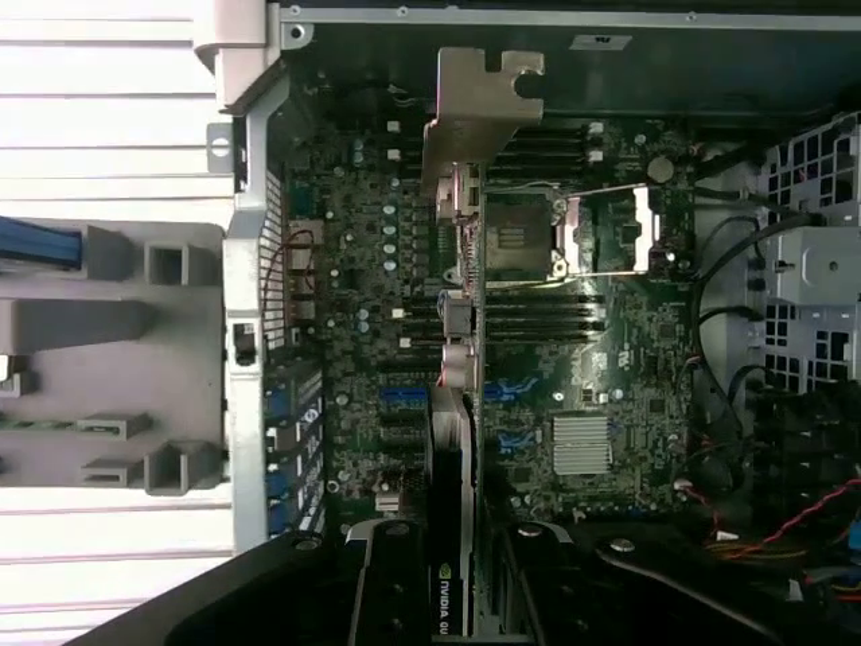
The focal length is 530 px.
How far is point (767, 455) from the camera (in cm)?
35.8
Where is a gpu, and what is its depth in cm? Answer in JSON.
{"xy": [458, 444], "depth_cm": 14.0}
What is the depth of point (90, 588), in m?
0.42
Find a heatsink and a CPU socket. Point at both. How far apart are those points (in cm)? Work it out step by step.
Heatsink: pixel (581, 444), depth ≈ 40.4 cm
CPU socket: pixel (518, 236), depth ≈ 39.9 cm
Offset across the image ≈ 16.6 cm
Depth offset = 40.4 - 39.9 = 0.5 cm
Straight-line distance = sqrt(offset across the image^2 + depth offset^2) = sqrt(16.6^2 + 0.5^2) = 16.6 cm
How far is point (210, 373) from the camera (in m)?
0.41
